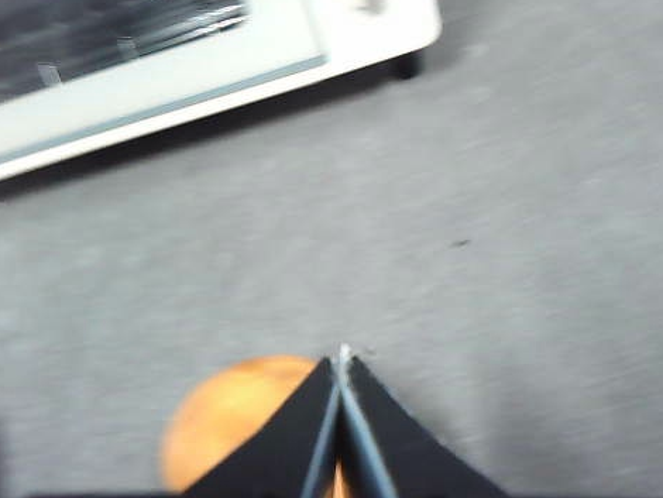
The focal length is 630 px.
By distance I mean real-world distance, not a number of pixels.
Pixel [57, 454] from pixel [191, 81], distance?
Answer: Around 21.8cm, point to point.
Report the depth value at pixel [580, 272].
Answer: The depth is 26.1cm.
From the camera's point of view, is pixel [291, 13] or pixel [57, 454] farther away?
Answer: Pixel [291, 13] is further away.
Estimate the true distance between pixel [291, 13] and pixel [587, 315].
Answer: approx 22.7cm
How far from the camera would you say pixel [191, 81] is?
Answer: Somewhere near 37.9cm.
What's the depth to pixel [192, 153]?
Answer: It's roughly 41.6cm from the lens.
distance from pixel [124, 117] to pixel [580, 272]?
Answer: Roughly 27.9cm in a straight line.
Which is further into the scene, pixel [587, 315] or pixel [124, 117]?
Answer: That's pixel [124, 117].
